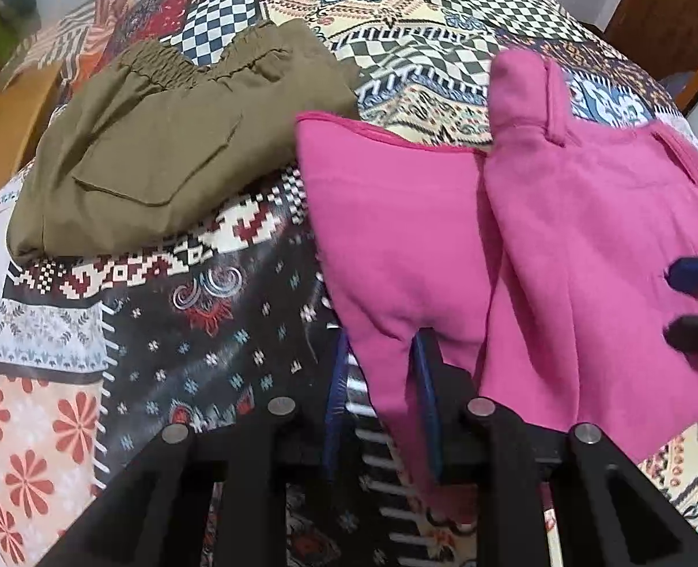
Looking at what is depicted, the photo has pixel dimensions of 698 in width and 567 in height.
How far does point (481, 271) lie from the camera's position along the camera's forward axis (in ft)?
0.38

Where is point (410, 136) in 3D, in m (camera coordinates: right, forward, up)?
(0.031, 0.171, 0.076)

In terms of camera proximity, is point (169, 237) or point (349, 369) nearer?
point (349, 369)

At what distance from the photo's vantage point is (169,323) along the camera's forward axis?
0.552 ft

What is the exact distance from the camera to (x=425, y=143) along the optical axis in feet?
0.59

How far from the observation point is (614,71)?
28.9cm

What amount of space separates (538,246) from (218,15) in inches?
15.19

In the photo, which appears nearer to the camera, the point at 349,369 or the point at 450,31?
the point at 349,369

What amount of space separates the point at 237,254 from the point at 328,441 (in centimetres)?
12.4

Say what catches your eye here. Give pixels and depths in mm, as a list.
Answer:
- patchwork bed [195, 352]: 160 mm

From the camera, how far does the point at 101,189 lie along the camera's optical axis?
0.555 feet

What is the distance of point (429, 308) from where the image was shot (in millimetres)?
113

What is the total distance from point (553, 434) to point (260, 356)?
119 millimetres

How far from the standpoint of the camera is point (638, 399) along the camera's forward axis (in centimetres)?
8.6

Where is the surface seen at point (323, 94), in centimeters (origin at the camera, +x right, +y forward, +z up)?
(-1.5, 16.2, 9.6)

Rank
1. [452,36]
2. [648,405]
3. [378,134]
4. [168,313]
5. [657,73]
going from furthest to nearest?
[657,73]
[452,36]
[168,313]
[378,134]
[648,405]

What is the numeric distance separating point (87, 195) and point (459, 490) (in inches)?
9.20

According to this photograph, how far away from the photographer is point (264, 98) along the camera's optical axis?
19.2 centimetres
